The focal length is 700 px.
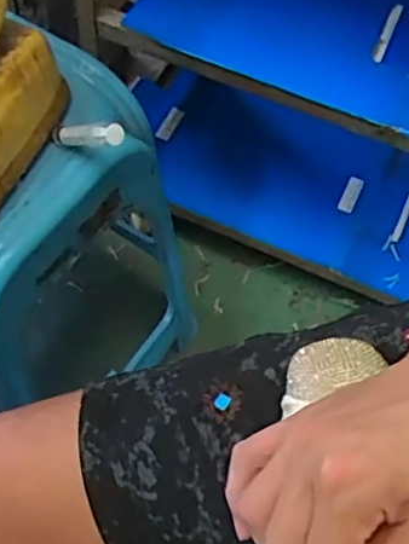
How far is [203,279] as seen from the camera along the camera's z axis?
1106 millimetres

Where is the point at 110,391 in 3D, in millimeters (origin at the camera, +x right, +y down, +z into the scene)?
(-64, 81, 468)

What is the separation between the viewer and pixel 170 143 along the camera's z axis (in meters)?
1.131

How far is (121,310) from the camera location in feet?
3.595

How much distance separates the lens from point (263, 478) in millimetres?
331

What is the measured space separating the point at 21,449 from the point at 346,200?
29.75 inches

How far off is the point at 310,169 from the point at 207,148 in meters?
0.166

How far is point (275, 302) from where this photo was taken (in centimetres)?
108.6

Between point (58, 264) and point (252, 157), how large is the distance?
0.567 m

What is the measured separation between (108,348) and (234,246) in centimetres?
25.2

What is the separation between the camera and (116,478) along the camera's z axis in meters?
0.435

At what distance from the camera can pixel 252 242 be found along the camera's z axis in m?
1.068

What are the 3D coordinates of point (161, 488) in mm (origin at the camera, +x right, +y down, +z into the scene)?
(-27, 137, 430)

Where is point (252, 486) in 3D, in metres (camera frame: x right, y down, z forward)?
(0.023, 0.104, 0.332)

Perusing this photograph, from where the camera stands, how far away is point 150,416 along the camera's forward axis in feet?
1.466

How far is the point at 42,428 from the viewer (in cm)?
46.2

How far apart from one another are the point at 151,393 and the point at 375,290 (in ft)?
2.077
